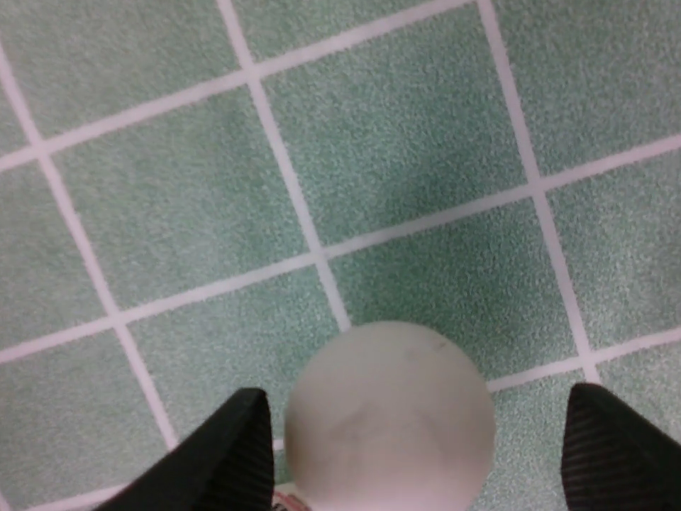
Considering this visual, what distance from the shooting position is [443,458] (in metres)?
0.105

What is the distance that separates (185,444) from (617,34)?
0.105 m

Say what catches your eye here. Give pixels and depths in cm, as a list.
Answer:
- table tennis ball (391, 416): 10.4 cm

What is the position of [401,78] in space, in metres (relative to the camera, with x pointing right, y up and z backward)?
(0.012, 0.035, -0.127)

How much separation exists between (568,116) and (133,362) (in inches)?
4.24

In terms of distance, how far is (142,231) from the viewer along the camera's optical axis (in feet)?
0.464

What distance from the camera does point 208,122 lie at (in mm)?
134

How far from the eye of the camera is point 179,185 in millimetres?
138

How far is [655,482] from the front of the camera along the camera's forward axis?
78 mm

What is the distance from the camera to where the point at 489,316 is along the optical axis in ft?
0.445

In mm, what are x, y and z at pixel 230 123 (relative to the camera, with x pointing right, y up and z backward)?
(-22, 27, -133)

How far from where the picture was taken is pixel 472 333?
13.7cm

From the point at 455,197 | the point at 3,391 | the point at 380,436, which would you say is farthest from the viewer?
the point at 3,391

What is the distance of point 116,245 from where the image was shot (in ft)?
0.469

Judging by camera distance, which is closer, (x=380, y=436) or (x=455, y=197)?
(x=380, y=436)

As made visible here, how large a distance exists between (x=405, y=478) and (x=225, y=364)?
0.188 feet

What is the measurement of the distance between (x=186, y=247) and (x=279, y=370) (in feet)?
0.111

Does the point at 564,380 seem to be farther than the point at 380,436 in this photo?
Yes
